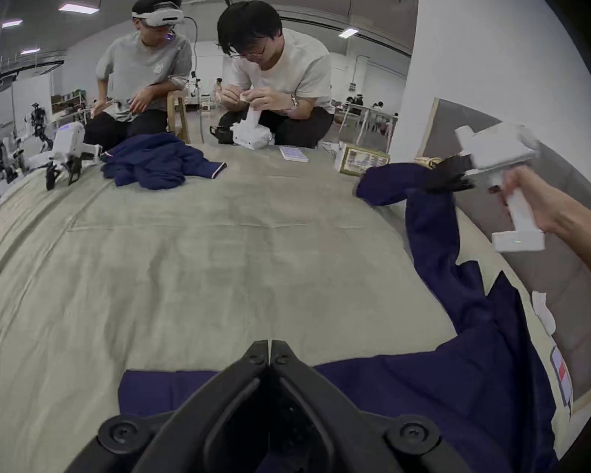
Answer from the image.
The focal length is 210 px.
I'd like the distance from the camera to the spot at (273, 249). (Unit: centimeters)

28 centimetres

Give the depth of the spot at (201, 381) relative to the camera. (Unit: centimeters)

13 centimetres

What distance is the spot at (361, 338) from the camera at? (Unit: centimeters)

20 centimetres

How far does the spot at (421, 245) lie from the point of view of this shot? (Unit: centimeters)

32 centimetres

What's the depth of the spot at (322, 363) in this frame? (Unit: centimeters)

17 centimetres

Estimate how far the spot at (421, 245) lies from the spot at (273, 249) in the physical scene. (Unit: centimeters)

24 centimetres

